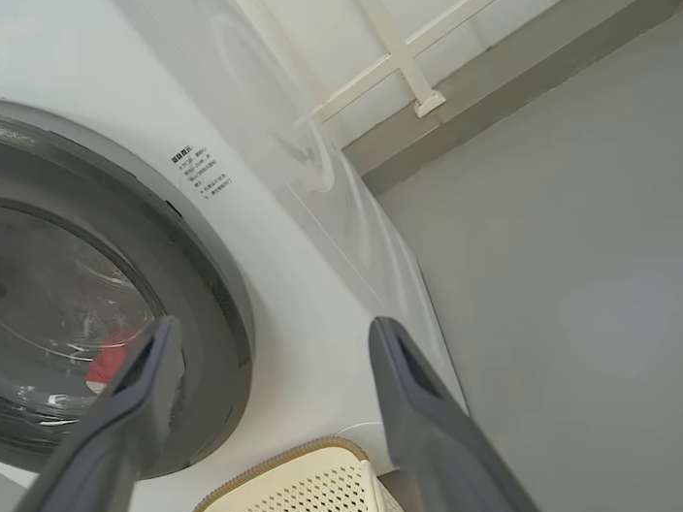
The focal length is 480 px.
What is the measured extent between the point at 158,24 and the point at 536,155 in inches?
29.10

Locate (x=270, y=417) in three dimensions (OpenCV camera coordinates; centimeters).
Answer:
(-8.2, 18.5, 54.2)

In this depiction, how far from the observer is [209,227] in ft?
1.28

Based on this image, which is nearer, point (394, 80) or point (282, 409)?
point (282, 409)

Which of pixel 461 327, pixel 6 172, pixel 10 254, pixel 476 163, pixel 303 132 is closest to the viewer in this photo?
pixel 6 172

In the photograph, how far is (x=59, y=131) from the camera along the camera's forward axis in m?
0.33

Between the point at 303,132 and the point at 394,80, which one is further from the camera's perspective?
the point at 394,80

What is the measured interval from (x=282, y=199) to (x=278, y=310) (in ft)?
0.37

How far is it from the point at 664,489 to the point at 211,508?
47.4cm

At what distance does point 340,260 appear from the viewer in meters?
0.46

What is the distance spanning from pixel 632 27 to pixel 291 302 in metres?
0.93

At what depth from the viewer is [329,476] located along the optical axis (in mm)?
576

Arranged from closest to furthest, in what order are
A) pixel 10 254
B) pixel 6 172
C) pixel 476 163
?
pixel 6 172, pixel 10 254, pixel 476 163

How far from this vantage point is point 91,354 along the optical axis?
0.57 metres

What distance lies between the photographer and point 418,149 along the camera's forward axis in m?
1.08

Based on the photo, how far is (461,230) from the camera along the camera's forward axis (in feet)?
2.92

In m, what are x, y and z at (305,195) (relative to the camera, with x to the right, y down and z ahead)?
(-0.036, -0.059, 0.463)

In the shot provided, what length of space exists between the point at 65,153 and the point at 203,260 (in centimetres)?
12.9

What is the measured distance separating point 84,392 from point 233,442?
0.19 meters

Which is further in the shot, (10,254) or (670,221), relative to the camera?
(670,221)

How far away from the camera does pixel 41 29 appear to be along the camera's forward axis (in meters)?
0.30

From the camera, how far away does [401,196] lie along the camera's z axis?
109.4cm

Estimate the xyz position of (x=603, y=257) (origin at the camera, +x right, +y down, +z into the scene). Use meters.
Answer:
(0.337, 0.002, 0.683)
